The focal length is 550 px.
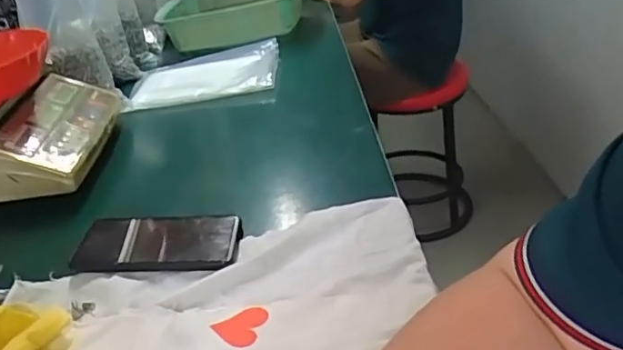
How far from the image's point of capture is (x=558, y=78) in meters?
1.766

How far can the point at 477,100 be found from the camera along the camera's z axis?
65.23 inches

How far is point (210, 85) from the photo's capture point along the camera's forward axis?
2.982 ft

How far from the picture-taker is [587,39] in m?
1.761

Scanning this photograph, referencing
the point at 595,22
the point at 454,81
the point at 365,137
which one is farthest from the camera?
the point at 595,22

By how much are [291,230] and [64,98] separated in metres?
0.440

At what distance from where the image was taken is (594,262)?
301mm

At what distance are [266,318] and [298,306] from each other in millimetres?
28

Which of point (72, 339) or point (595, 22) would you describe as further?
point (595, 22)

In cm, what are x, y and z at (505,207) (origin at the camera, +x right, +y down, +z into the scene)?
(60.4, 10.7, 181.6)

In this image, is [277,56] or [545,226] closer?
[545,226]

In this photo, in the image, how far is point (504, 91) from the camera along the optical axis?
169.5 centimetres

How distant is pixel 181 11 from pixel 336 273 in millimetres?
777

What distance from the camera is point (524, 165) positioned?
1.827m

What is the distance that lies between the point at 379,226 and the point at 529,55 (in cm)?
133.9

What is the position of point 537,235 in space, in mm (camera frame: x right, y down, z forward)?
(136, 37, 351)

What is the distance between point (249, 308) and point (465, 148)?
1361 millimetres

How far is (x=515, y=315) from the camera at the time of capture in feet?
1.103

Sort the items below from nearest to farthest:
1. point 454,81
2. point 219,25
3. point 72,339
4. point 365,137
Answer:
point 72,339, point 365,137, point 219,25, point 454,81

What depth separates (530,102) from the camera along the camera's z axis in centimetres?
175.5

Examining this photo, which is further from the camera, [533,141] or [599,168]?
[533,141]

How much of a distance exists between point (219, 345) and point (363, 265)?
14.3 cm

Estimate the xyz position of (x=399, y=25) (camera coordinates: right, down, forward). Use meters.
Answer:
(0.206, -0.353, 1.375)
